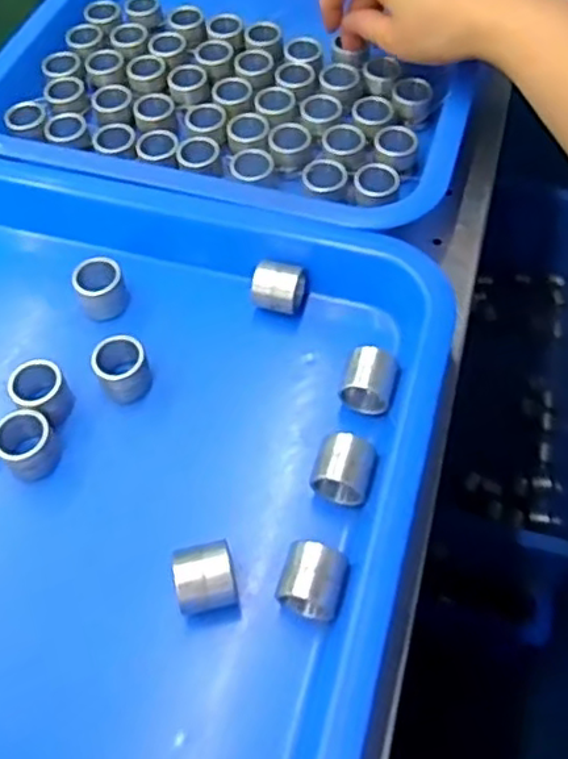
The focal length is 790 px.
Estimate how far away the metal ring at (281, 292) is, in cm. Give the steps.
Endpoints: (250, 288), (306, 288)
True span ≈ 2.9 cm
Span in pixels = 306 - 250 = 56 px
Distance = focal length * true span / span in pixels = 790 * 2.9 / 56 = 40.9 cm
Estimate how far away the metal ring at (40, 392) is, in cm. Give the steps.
Endpoints: (9, 375), (73, 406)
True span ≈ 3.3 cm
Span in pixels = sqrt((73 - 9)^2 + (406 - 375)^2) = 71 px
Distance = focal length * true span / span in pixels = 790 * 3.3 / 71 = 36.7 cm
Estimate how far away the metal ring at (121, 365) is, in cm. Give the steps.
Endpoints: (121, 334), (121, 404)
True span ≈ 3.3 cm
Span in pixels = 404 - 334 = 70 px
Distance = focal length * true span / span in pixels = 790 * 3.3 / 70 = 37.2 cm
